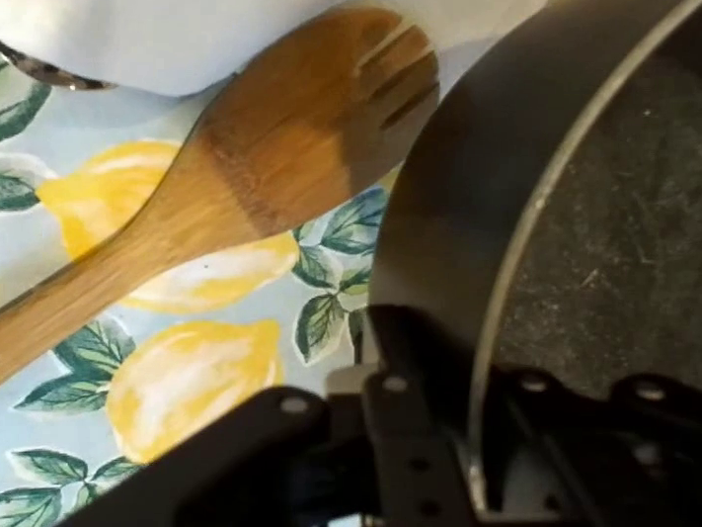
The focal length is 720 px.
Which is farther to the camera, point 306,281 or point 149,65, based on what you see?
point 306,281

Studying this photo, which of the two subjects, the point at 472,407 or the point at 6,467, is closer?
the point at 472,407

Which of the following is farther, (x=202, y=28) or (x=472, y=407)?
(x=202, y=28)

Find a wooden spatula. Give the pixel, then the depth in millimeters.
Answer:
(121, 251), 250 millimeters

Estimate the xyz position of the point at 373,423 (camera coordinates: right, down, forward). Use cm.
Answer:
(0.3, 2.5, 11.3)

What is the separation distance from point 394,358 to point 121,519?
0.064 m

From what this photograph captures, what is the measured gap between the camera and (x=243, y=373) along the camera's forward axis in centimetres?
30.6

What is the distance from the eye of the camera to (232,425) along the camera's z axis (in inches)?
4.45

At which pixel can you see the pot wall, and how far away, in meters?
(467,192), 0.143 meters

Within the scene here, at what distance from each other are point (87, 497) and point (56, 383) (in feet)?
0.232

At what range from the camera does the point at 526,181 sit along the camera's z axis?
4.98 inches

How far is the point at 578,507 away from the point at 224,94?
0.579 ft

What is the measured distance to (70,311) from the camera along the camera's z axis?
0.838 ft

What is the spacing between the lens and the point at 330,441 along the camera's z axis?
12.0cm

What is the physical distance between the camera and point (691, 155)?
21.1 cm

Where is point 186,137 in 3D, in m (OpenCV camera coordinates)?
(-0.056, -0.043, 0.243)

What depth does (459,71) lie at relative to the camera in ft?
0.842

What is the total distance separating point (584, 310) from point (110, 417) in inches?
7.70

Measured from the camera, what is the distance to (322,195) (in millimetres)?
258
